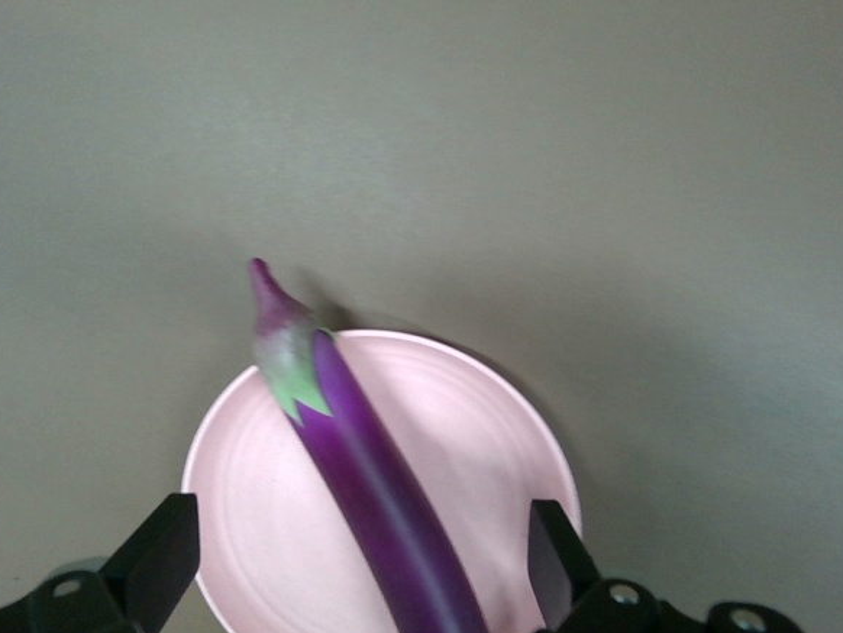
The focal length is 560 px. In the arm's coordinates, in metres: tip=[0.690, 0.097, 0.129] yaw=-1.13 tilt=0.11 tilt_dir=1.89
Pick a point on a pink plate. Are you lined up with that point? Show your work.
Pink plate: pixel (284, 580)
Where the gripper would land: (394, 455)
Gap right in the picture ≈ -0.070 m
Gap up in the picture ≈ -0.091 m
Picture right, in the arm's axes = (cos(yaw), sin(yaw)) = (cos(-1.13), sin(-1.13)) = (0.427, -0.904)
Picture up, in the arm's axes = (-sin(yaw), cos(yaw)) = (0.904, 0.427)
Move = gap right × picture right + gap up × picture up = -0.070 × (0.427, -0.904) + (-0.091) × (0.904, 0.427) = (-0.112, 0.024) m
New position = tip + move = (0.690, 0.097) + (-0.112, 0.024) = (0.578, 0.121) m
Length of the move = √((-0.112)² + 0.024²) = 0.115 m
Lined up (within 0.02 m)? 0.115 ≥ 0.02, so no
